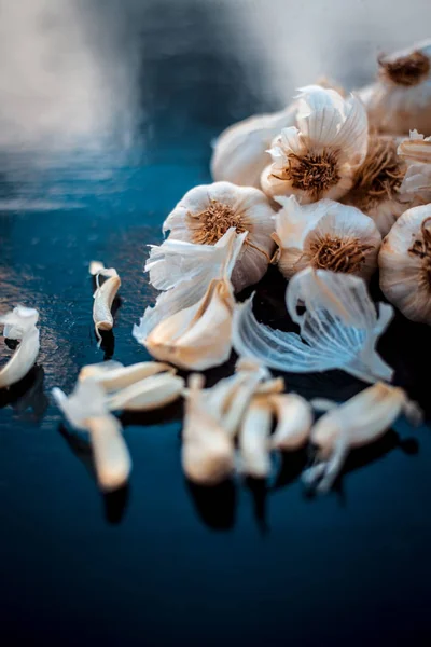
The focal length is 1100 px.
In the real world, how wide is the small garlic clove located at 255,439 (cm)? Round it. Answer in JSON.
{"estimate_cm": 1}

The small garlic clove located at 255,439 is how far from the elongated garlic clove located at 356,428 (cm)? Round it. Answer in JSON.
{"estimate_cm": 3}

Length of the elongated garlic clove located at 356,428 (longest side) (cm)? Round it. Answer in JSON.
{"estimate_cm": 4}

